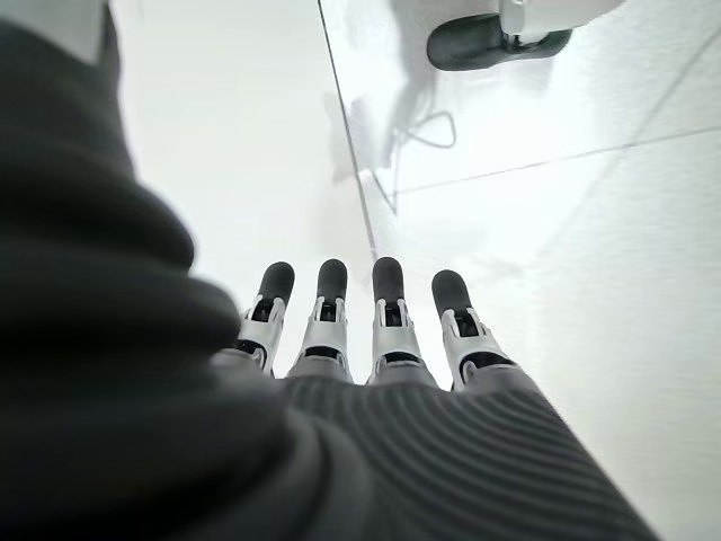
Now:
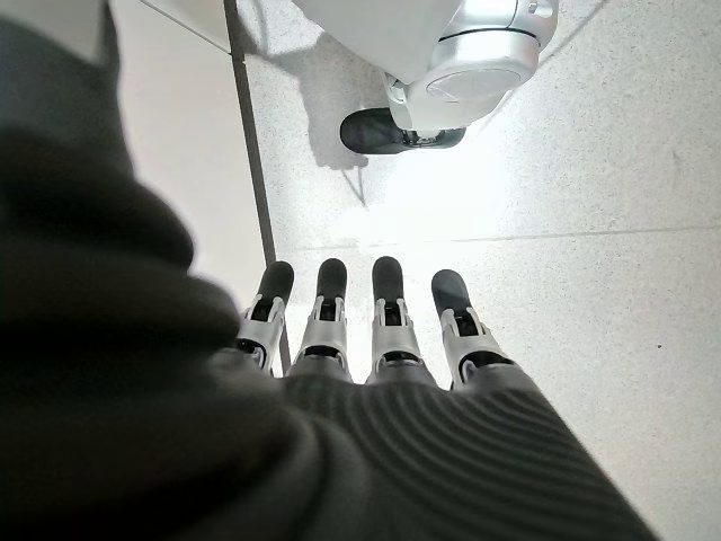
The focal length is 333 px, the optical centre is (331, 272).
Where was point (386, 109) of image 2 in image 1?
[488, 15]
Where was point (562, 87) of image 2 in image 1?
out of view
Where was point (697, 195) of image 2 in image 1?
out of view
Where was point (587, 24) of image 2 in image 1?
out of view
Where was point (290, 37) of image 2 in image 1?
out of view
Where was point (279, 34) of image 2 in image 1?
out of view
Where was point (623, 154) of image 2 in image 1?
out of view
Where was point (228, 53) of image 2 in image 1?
out of view
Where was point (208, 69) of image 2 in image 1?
out of view
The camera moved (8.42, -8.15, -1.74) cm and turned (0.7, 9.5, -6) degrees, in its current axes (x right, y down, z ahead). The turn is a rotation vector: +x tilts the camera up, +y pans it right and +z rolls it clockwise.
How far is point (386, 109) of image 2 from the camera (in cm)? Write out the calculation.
Same point in image 1: (488, 15)
Lens distortion: small
With the camera's turn undone = (488, 15) rotated by (-0.7, -9.5, 6) degrees = (447, 52)
Parallax in x = 447 − 386 = 61 px
Pixels from centre = 447 − 331 = 116 px
Depth = (focal length × move right − pixels from centre × move ahead) ÷ parallax = (333 × 8.42 − 116 × (-1.74)) ÷ 61 = (2803.86 − (-201.84)) ÷ 61 = 3005.7 ÷ 61 = 49.3 cm
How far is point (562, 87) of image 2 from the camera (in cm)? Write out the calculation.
Same point in image 1: out of view, so can't triangulate
Depth by eye ≈ 46.3 cm
